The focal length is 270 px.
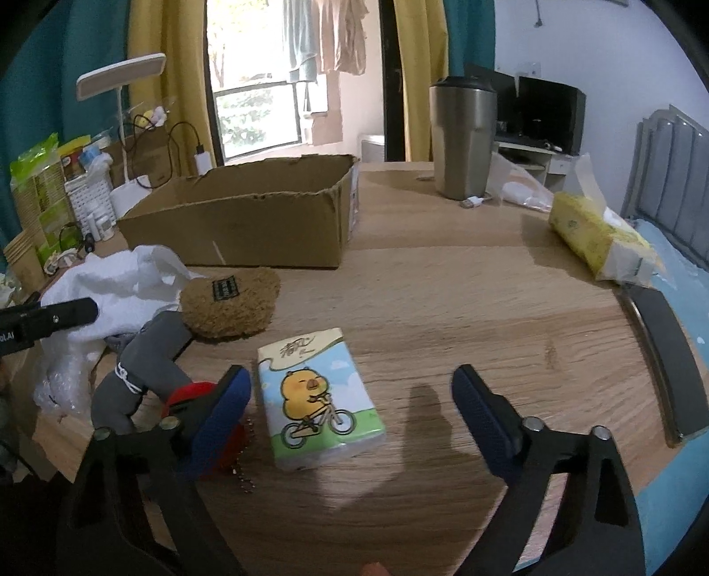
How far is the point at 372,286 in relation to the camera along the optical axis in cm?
20.1

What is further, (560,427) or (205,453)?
(560,427)

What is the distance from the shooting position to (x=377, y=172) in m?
0.451

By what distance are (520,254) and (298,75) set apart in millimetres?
1693

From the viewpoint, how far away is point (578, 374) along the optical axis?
0.119 meters

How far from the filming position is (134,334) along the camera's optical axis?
143 millimetres

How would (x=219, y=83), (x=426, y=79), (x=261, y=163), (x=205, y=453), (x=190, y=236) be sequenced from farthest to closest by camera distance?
(x=219, y=83)
(x=426, y=79)
(x=261, y=163)
(x=190, y=236)
(x=205, y=453)

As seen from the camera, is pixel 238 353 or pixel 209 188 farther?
pixel 209 188

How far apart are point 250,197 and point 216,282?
0.065 metres

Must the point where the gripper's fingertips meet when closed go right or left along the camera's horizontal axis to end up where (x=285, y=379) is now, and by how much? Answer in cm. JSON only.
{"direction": "left", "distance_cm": 3.0}

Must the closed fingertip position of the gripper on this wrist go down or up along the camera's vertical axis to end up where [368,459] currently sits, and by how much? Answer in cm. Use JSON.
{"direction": "down", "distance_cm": 3.9}

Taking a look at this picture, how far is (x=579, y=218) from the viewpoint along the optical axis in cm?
19.2

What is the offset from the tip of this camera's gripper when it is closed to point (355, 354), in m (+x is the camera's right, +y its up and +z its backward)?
(0.002, -0.001, -0.025)

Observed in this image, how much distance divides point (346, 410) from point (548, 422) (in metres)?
0.108

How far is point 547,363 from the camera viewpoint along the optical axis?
0.428 feet

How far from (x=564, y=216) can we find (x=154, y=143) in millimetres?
711

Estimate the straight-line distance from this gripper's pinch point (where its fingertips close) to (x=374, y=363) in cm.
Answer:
2.3

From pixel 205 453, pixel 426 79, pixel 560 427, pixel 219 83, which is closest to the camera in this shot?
pixel 205 453

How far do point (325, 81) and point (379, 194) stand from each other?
2.340 metres

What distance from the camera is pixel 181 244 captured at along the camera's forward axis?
8.78 inches

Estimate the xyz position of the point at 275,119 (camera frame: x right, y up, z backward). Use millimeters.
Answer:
(-654, 1489, -1995)

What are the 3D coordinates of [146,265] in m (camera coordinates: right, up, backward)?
(-0.131, 0.016, -0.140)

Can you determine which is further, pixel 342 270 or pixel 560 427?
pixel 342 270

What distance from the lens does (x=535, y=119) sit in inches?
44.72

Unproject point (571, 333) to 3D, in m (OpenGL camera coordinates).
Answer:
(0.155, -0.031, -0.144)

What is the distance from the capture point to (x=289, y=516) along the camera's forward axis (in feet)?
0.277
